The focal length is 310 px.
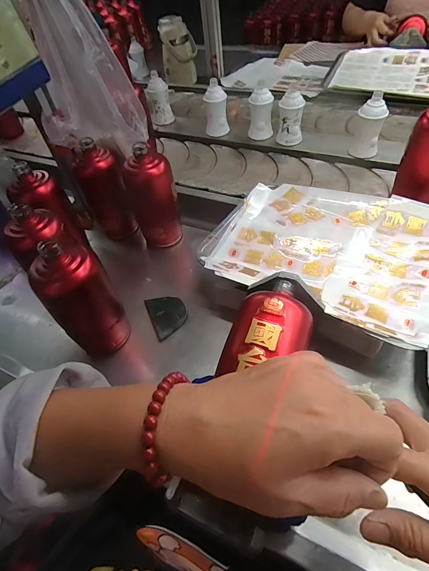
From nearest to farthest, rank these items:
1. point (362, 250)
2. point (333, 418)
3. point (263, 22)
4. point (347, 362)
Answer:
point (333, 418)
point (347, 362)
point (362, 250)
point (263, 22)

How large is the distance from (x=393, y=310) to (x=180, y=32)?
114.0cm

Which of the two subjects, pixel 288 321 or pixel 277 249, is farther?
pixel 277 249

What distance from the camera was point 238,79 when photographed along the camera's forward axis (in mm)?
1044

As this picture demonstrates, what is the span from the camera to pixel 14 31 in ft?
1.419

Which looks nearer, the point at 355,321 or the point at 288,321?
the point at 288,321

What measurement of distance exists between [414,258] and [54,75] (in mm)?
631

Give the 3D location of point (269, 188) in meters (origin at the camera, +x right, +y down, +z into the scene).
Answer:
(0.106, -0.187, 0.607)

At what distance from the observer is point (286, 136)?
72.8 centimetres

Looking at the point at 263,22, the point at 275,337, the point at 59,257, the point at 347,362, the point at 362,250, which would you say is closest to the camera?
the point at 275,337

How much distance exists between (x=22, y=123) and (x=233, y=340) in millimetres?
1050

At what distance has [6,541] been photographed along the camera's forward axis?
0.785 feet

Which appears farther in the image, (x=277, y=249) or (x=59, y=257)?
(x=277, y=249)

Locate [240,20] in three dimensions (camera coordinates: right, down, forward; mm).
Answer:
(137, -1424, 1685)

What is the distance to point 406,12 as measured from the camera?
43.88 inches

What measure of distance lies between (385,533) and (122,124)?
22.27 inches

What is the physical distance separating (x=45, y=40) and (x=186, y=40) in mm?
776

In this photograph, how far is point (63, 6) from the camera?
40.6 cm

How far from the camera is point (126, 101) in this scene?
0.499 metres

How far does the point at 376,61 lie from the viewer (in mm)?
934

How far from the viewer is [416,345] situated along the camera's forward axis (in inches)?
14.38

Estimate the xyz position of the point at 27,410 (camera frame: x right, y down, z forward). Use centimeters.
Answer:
(-12.9, 8.7, 21.7)

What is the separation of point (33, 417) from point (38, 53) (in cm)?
53.3
